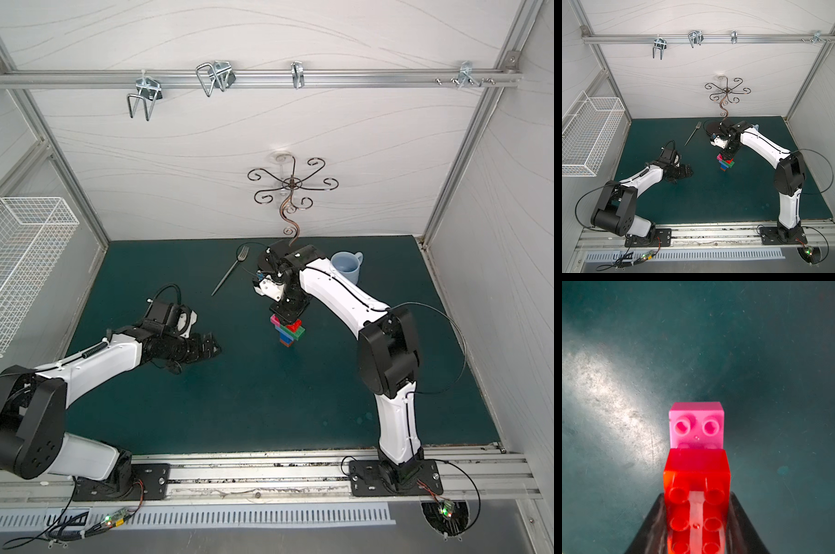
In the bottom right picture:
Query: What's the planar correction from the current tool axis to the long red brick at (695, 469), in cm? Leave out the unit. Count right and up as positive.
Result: [0.2, 2.7]
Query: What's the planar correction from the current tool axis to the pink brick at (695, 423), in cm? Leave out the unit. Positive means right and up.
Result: [0.2, 3.6]
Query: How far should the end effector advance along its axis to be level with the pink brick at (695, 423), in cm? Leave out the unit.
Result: 2.2
